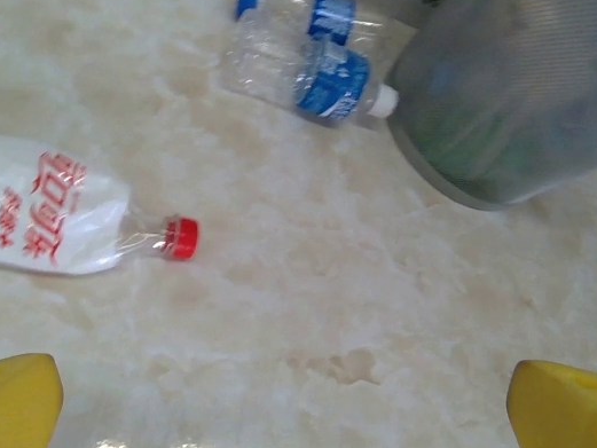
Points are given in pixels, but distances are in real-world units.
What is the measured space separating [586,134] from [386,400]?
265mm

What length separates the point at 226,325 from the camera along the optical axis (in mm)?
323

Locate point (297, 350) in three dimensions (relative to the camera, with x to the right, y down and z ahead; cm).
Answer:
(-0.1, 9.4, 33.9)

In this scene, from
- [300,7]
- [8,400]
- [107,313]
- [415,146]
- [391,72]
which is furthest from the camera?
[391,72]

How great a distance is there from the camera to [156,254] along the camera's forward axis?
321 millimetres

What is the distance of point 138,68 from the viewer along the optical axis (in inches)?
14.80

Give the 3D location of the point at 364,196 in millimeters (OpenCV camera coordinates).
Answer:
(62, -26, 427)

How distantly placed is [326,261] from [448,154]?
0.544ft

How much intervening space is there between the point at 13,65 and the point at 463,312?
1.414 feet

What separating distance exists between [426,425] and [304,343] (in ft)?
0.394

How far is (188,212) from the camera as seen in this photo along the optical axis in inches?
13.58

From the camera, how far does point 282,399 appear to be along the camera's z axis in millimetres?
319

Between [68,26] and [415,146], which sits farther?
[415,146]

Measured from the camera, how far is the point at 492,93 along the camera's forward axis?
1.226 ft

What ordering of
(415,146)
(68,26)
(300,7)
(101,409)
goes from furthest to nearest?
(415,146) > (300,7) > (68,26) > (101,409)

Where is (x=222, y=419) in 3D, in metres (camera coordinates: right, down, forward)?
(-0.050, 0.129, 0.298)

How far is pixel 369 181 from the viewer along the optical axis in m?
0.437

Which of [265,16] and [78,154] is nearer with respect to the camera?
[78,154]

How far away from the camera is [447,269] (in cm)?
43.4

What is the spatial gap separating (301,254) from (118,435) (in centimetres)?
18.4

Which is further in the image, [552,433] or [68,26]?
[68,26]

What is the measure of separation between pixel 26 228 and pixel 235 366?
0.161 m

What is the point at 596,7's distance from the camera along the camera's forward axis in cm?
29.0
